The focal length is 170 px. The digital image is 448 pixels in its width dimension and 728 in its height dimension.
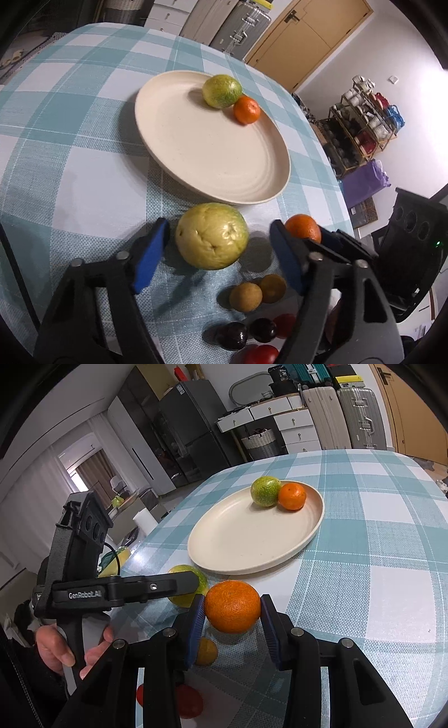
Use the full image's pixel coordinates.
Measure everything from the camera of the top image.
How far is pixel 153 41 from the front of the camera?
0.268 m

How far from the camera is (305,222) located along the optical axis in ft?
0.420

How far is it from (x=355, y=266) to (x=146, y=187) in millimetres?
156

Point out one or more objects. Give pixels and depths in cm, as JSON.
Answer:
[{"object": "small orange", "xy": [247, 109], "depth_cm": 21.8}, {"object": "green citrus", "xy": [221, 91], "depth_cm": 19.4}, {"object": "cream plate", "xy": [224, 165], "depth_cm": 18.4}, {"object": "large yellow-green citrus", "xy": [211, 239], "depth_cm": 9.2}]

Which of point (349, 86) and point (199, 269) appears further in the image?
point (349, 86)

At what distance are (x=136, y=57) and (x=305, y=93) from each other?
257.1cm

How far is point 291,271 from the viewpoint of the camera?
0.247ft

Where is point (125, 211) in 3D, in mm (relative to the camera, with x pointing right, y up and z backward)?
(-71, -27, -114)

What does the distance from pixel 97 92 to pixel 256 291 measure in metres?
0.256

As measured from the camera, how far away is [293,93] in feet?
7.171

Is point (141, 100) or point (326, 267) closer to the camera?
point (326, 267)

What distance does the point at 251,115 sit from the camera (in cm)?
22.2

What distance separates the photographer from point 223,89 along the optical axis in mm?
193

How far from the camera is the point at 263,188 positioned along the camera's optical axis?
188 mm

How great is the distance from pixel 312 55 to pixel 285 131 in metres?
2.343

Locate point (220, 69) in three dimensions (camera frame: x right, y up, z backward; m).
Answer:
(0.002, 0.237, -0.333)

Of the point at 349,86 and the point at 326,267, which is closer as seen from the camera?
the point at 326,267

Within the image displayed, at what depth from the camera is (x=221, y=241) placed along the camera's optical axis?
0.306ft
